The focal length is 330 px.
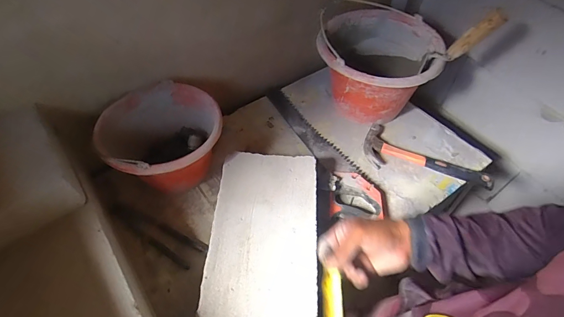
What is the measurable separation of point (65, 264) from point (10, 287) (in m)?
0.083

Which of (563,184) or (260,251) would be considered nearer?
(260,251)

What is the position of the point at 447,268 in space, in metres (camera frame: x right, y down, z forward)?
(0.205, 0.137, 0.409)

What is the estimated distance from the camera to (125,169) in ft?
2.021

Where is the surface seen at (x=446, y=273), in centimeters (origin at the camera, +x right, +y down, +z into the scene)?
(20.5, 14.3, 40.9)

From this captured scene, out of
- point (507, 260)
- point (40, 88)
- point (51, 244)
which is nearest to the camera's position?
point (507, 260)

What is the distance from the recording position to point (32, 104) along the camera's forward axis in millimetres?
615

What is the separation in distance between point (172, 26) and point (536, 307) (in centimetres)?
80.7

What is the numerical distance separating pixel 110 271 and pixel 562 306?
54.0 centimetres

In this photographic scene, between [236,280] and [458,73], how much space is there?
33.37 inches

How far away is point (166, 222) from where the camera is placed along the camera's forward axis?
71.9cm

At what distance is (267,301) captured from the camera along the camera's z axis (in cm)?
54.7

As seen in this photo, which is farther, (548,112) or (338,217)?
(548,112)

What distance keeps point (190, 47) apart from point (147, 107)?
0.204 m

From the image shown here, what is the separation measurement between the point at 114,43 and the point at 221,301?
54.5 cm

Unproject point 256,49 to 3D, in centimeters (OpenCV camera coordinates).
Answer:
(-7.5, -32.4, 98.1)

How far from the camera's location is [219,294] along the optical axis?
55.5cm

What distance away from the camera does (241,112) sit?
92.7 cm

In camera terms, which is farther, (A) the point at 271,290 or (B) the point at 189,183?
(B) the point at 189,183

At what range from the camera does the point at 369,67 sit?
3.166ft

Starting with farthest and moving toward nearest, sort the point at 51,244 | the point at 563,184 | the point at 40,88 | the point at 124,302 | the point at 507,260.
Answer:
the point at 563,184 > the point at 40,88 > the point at 51,244 > the point at 124,302 > the point at 507,260

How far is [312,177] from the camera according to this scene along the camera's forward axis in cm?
68.8

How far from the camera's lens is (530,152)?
36.64 inches
